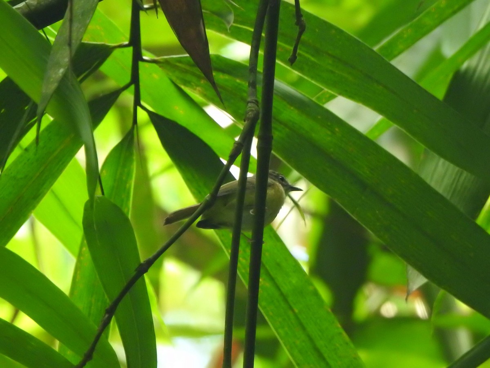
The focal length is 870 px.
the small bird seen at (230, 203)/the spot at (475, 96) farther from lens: small bird seen at (230, 203)
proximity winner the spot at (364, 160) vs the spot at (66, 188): spot at (364, 160)
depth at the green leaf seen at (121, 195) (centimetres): 59.5
